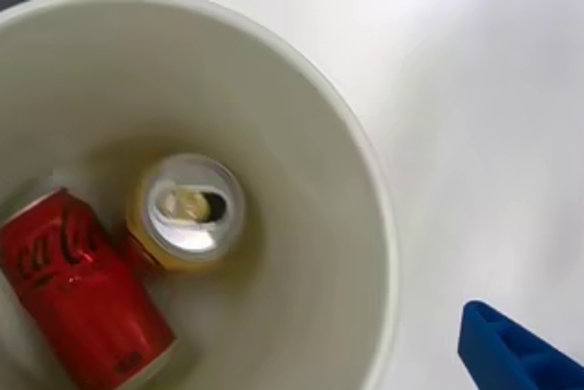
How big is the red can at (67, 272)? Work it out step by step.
True size ≈ 11.5 cm
Opposite edges: (24, 207), (136, 377)
Size in pixels = √((136 - 24)² + (377 - 207)²) = 204 px
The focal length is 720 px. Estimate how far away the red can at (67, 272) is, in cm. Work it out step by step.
Distance = focal length × true size / size in pixels = 720 × 11.5 / 204 = 40.6 cm
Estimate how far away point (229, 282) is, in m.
0.436
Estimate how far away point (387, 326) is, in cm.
27.6
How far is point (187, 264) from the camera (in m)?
0.377
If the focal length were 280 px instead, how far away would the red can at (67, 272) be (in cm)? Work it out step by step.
Distance = focal length × true size / size in pixels = 280 × 11.5 / 204 = 15.8 cm
